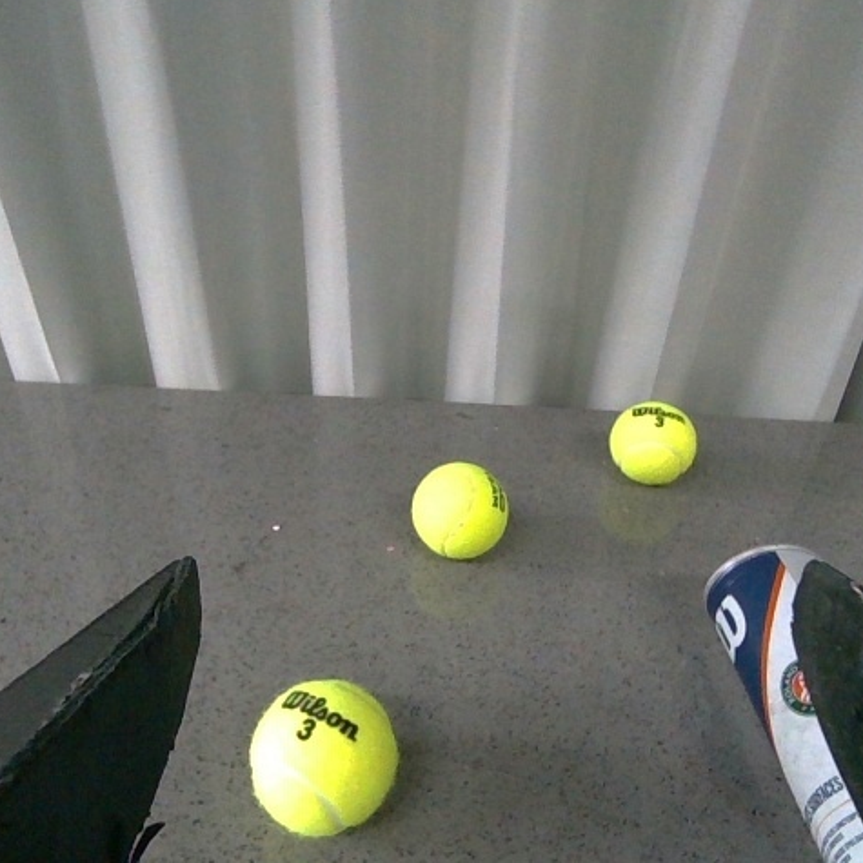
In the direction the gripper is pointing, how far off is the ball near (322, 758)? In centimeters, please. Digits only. 12.3
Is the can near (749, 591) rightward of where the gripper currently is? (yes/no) Yes.
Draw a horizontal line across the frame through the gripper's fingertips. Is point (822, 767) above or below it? Below.
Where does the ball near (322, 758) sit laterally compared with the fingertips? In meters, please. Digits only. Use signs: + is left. 0.053
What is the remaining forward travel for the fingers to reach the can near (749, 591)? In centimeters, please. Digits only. 19.4
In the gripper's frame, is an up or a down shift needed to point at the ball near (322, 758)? down
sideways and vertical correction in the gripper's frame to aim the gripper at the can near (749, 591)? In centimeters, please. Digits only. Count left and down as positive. -15.2, 17.6
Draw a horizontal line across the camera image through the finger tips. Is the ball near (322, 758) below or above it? Below.
